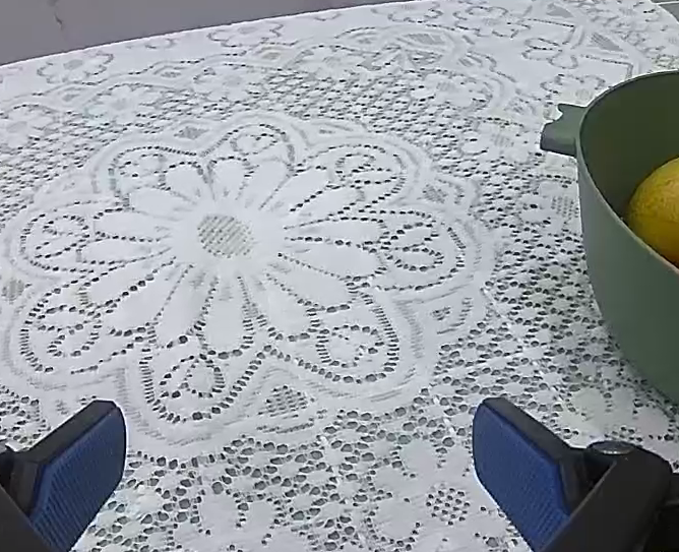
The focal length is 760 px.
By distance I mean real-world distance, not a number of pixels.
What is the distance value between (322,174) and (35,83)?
26.2 centimetres

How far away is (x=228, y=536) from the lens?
25.2 cm

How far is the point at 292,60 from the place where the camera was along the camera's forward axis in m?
0.540

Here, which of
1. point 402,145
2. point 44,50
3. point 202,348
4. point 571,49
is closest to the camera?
point 202,348

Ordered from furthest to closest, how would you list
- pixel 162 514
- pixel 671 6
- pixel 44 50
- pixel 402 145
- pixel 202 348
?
pixel 44 50
pixel 671 6
pixel 402 145
pixel 202 348
pixel 162 514

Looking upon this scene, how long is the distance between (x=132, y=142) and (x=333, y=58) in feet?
0.558

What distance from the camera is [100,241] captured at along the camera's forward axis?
1.249 ft

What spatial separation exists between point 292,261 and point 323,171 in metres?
0.081

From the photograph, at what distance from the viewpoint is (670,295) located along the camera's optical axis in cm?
23.9

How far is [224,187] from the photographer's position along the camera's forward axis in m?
0.414

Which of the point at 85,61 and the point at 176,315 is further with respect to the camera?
the point at 85,61

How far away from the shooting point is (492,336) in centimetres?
32.5

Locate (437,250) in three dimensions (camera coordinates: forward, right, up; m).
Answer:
(0.371, 0.048, 0.012)

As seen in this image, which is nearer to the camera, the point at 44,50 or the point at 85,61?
the point at 85,61

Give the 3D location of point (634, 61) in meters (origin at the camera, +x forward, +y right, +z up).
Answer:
(0.540, 0.230, 0.162)

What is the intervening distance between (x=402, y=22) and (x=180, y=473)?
1.441 ft

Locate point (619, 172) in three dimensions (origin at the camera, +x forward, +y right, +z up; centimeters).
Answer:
(33.1, 13.0, 4.6)

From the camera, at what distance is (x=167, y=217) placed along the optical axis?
392mm

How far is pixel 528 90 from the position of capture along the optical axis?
50.0cm

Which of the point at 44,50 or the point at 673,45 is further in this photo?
the point at 44,50

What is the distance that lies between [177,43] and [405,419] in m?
0.404

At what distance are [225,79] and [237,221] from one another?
17.1cm

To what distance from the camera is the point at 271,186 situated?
41.6cm
